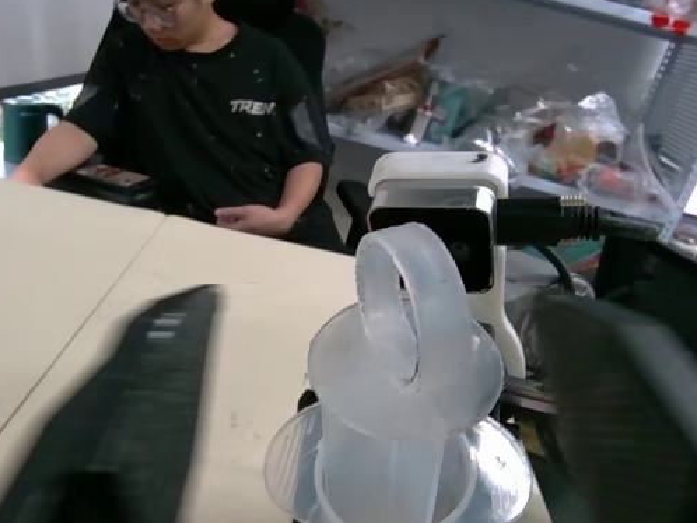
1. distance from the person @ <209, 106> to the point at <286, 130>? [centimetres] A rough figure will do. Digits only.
16
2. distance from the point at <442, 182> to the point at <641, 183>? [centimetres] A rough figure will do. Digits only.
158
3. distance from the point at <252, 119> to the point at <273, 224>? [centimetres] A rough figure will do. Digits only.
22
